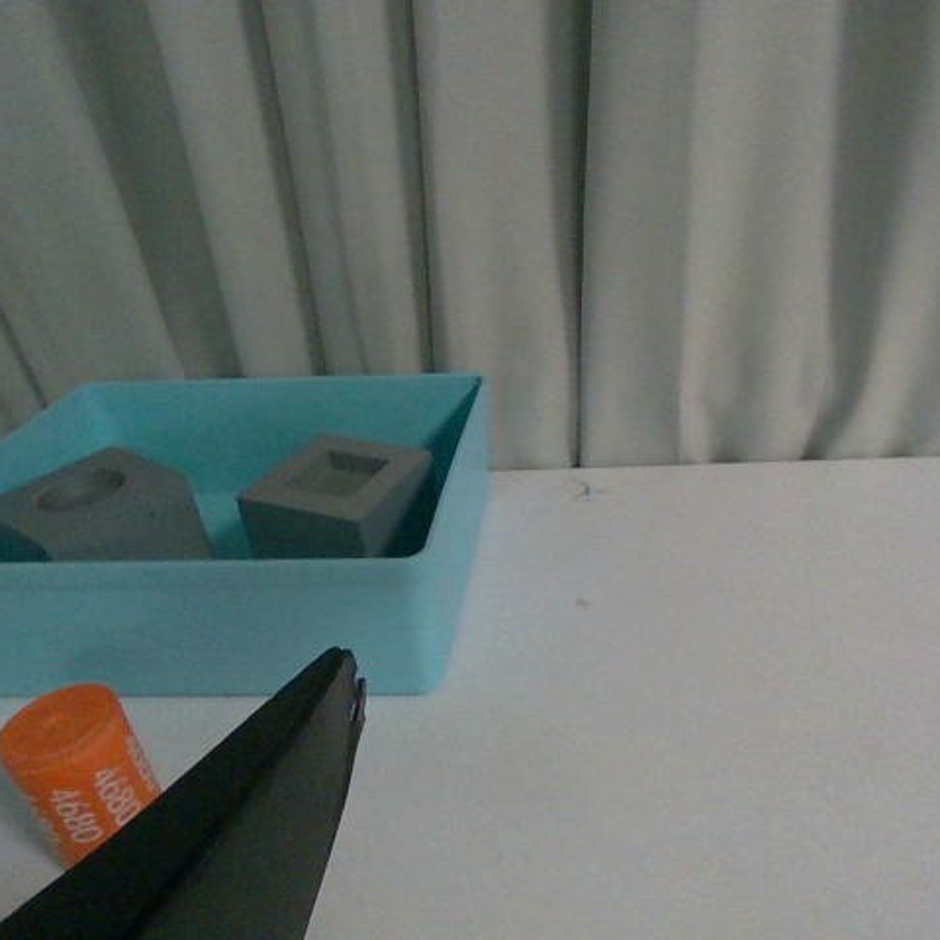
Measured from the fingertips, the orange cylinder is 32 centimeters away.
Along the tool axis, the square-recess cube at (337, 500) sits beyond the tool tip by 33 centimeters.
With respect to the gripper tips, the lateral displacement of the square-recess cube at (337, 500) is 16 centimeters to the left.
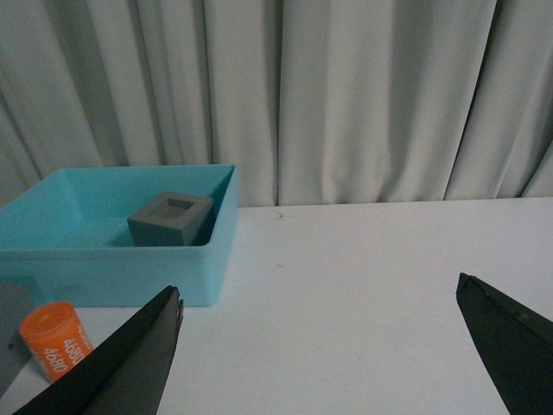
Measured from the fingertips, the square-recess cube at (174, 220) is 41 centimeters away.
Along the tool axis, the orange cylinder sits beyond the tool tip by 14 centimeters.
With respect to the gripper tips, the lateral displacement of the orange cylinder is 22 centimeters to the left.
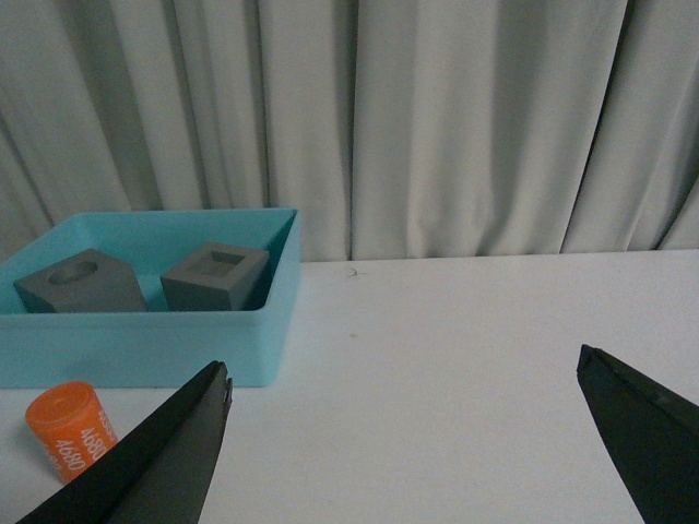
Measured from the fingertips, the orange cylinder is 32 centimeters away.
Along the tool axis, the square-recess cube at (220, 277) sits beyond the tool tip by 33 centimeters.
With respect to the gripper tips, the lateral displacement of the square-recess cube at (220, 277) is 15 centimeters to the left.
